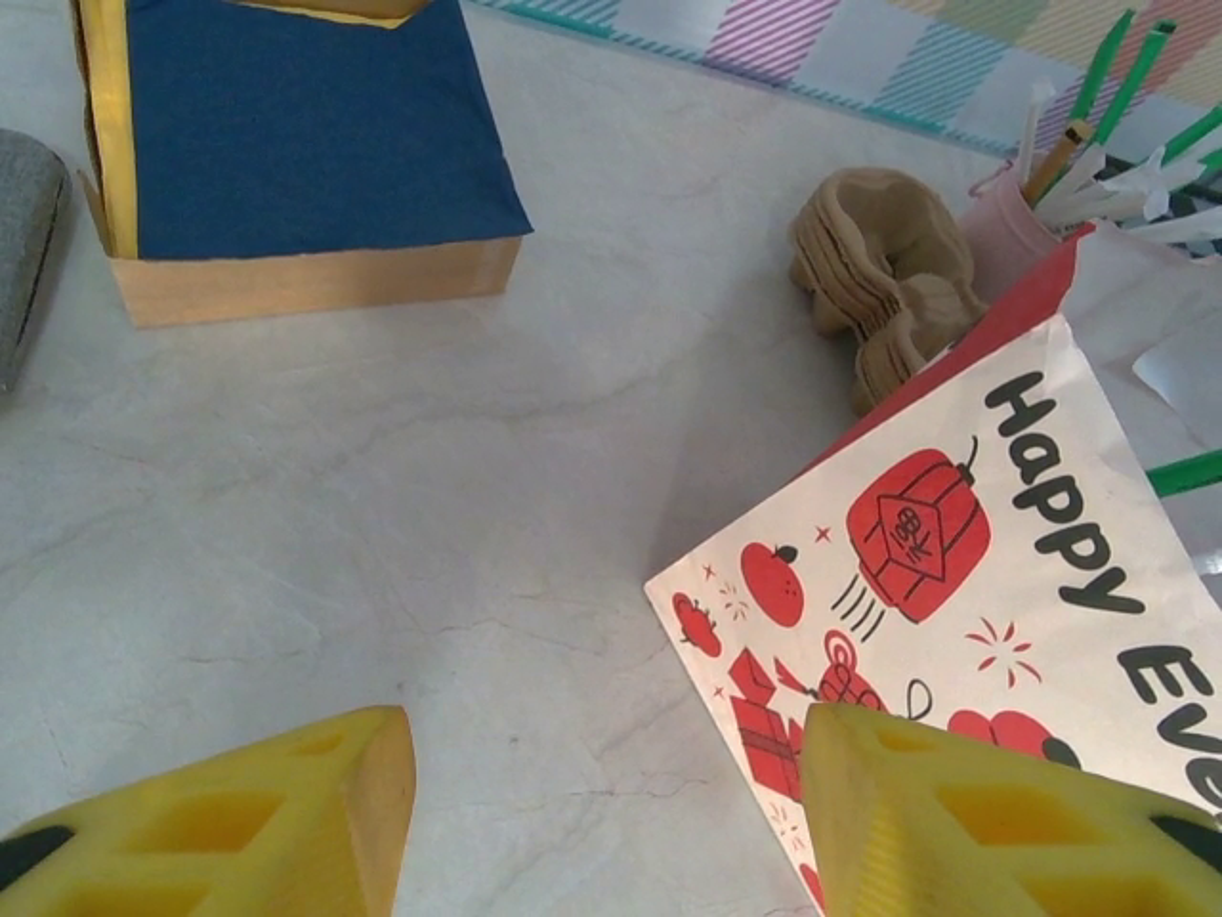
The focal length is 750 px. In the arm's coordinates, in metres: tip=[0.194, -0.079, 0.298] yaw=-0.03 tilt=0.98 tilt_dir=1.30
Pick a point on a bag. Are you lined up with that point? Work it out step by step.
Bag: pixel (978, 574)
Where the gripper would land if lowered vertically: (388, 824)
Gap right in the picture ~ 0.142 m
Gap up in the picture ~ 0.060 m
Picture right, in the arm's axes = (cos(yaw), sin(yaw)) = (cos(-0.03), sin(-0.03)) = (1.000, -0.030)
Picture up, in the arm's axes = (-sin(yaw), cos(yaw)) = (0.030, 1.000)
Move = gap right * picture right + gap up * picture up = 0.142 * (1.000, -0.030) + 0.060 * (0.030, 1.000) = (0.144, 0.056) m
Target = tip + move = (0.194, -0.079) + (0.144, 0.056) = (0.338, -0.023) m
Length of the move = sqrt(0.144**2 + 0.056**2) = 0.155 m
Lined up (within 0.02 m)? 0.155 >= 0.02, so no
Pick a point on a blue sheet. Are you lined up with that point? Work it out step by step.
Blue sheet: pixel (294, 134)
Where the gripper would land if lowered vertically: (388, 824)
Gap right in the picture ~ -0.100 m
Gap up in the picture ~ 0.352 m
Picture right, in the arm's axes = (cos(yaw), sin(yaw)) = (cos(-0.03), sin(-0.03)) = (1.000, -0.030)
Picture up, in the arm's axes = (-sin(yaw), cos(yaw)) = (0.030, 1.000)
Move = gap right * picture right + gap up * picture up = -0.100 * (1.000, -0.030) + 0.352 * (0.030, 1.000) = (-0.089, 0.355) m
Target = tip + move = (0.194, -0.079) + (-0.089, 0.355) = (0.105, 0.276) m
Length of the move = sqrt((-0.089)**2 + 0.355**2) = 0.366 m
Lined up (within 0.02 m)? 0.366 >= 0.02, so no
